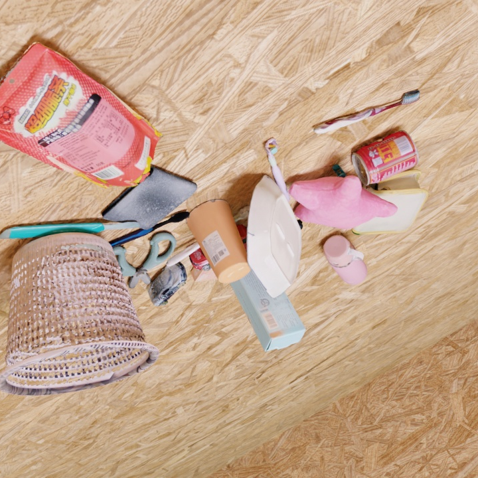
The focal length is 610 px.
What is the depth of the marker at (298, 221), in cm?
114.8
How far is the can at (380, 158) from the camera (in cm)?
103.5
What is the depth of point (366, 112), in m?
0.937
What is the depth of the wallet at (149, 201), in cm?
91.2
